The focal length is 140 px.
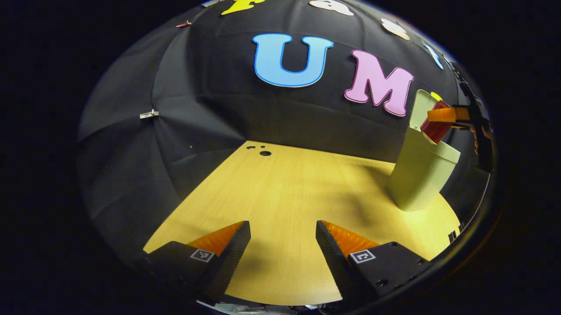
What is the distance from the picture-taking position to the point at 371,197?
1.378ft

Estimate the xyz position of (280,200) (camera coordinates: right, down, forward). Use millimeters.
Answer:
(-4, 127, 392)

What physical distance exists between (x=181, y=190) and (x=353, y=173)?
89.3cm

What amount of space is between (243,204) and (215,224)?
0.342 ft

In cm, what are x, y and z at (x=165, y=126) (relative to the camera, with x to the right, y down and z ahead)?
(-55.9, -19.5, 48.6)

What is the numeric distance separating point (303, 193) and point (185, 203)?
0.36 metres

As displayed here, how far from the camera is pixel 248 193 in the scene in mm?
405

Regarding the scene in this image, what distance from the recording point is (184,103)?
20.58 inches

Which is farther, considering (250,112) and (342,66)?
(250,112)

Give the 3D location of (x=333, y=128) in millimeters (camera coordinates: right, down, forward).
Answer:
(252, -181, 629)

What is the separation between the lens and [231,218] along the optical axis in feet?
1.00

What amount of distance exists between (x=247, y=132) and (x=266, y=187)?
39.9cm

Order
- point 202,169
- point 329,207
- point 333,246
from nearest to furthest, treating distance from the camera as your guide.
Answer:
point 333,246 < point 329,207 < point 202,169

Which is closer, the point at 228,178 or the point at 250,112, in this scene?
the point at 228,178

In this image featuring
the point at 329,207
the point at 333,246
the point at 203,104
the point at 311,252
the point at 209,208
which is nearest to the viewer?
the point at 333,246

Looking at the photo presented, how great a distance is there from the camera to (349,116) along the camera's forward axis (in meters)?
0.57

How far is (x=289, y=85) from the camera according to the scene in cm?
51.9

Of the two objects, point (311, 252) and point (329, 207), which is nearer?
point (311, 252)

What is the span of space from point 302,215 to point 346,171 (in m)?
0.35

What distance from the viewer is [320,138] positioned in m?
0.68

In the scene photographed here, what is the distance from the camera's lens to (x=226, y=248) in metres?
0.09

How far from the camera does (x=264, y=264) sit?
201 millimetres

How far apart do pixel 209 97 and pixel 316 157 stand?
657 mm
